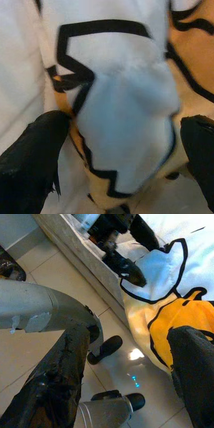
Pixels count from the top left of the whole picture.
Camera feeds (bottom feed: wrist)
Input: Depth check: which is nearer the camera, the point at (60, 303) or the point at (194, 355)?
Output: point at (194, 355)
Input: Depth check: which is nearer the camera, the point at (61, 401) or the point at (207, 273)?
Output: point at (61, 401)
Input: Depth check: which is nearer the camera, the point at (112, 357) or the point at (178, 265)?
Output: point at (178, 265)
